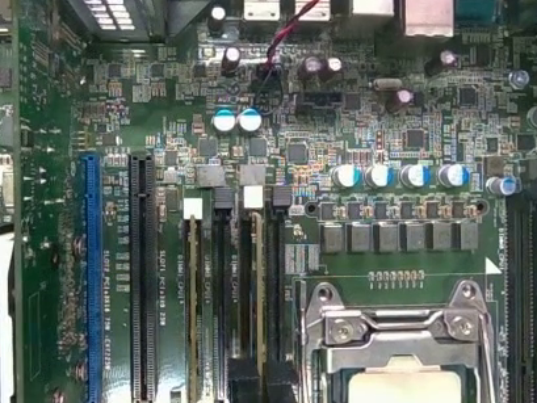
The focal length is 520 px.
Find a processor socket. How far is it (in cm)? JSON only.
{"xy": [398, 381], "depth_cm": 19.1}
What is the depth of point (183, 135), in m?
0.195
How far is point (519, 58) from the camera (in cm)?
20.2
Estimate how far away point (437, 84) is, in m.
0.200
